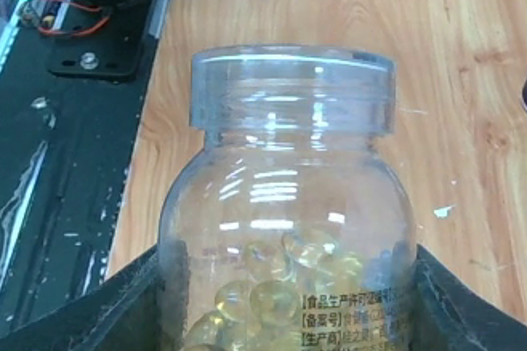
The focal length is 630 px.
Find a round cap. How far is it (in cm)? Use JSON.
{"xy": [247, 85], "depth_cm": 10.3}
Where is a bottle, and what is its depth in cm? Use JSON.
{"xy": [285, 252], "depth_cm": 10.2}
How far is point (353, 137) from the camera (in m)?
0.105
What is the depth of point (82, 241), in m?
0.413
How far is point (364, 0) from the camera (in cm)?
56.6
